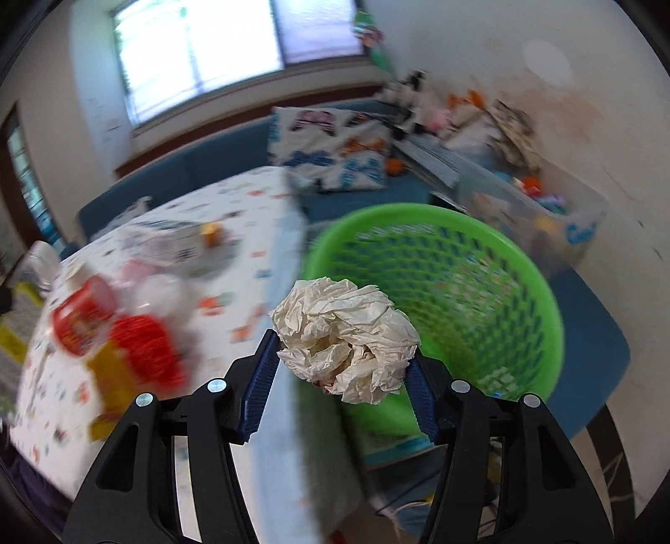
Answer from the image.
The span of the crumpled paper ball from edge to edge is 5.7 cm.
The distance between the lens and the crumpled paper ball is 10.0 cm.
